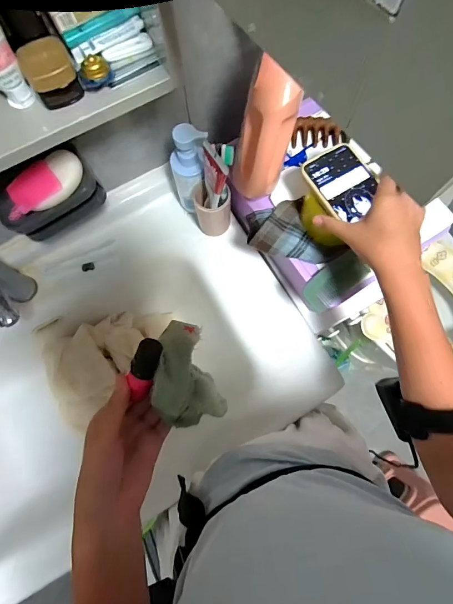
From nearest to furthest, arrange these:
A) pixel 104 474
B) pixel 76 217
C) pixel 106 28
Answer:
1. pixel 104 474
2. pixel 106 28
3. pixel 76 217

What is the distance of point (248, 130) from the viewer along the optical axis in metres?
0.425

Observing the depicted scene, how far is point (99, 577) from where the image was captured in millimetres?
271

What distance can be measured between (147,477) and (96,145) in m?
0.463

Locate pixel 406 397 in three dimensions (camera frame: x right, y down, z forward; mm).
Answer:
(189, 100, 356)

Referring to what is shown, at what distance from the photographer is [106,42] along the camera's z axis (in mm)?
328

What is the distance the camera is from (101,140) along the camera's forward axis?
1.682 feet

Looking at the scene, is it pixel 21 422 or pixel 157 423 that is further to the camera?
pixel 21 422

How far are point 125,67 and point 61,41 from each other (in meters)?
0.059

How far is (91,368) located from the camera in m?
0.631

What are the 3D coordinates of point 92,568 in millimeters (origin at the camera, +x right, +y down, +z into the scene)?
(-106, 212, 270)

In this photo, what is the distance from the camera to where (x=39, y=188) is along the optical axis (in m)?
0.428

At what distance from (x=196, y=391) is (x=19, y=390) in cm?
51.0

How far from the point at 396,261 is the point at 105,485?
34.5 centimetres

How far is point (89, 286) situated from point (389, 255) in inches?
20.05

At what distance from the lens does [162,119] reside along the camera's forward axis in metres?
0.535

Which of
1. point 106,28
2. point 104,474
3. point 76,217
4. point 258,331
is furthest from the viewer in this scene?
point 258,331

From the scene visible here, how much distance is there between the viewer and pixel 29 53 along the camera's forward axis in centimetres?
31.0

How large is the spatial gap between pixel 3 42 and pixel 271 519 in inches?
18.35

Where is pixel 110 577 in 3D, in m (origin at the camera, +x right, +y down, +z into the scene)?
(-0.094, 0.223, 0.275)

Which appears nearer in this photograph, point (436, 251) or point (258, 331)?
point (258, 331)

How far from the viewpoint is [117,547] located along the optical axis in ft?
0.920
